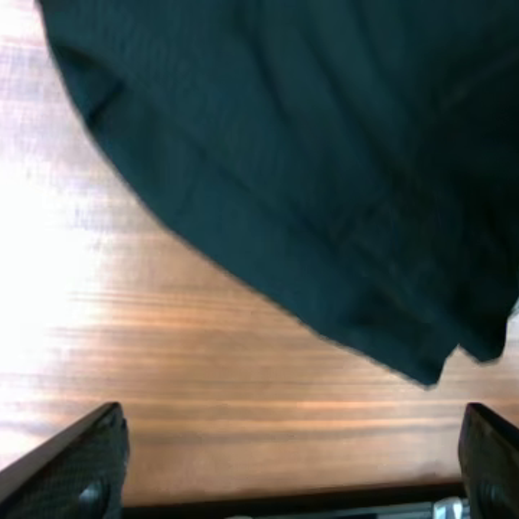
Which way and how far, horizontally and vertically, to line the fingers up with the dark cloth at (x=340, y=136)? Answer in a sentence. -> Aligning the claw with the dark cloth at (x=340, y=136) in the end effector's frame takes 0.8 inches right and 1.1 inches up.
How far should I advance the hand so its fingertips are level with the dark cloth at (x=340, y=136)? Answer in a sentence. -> Moving straight along its axis, the tool tip reaches the level of the dark cloth at (x=340, y=136) after 6.2 inches.
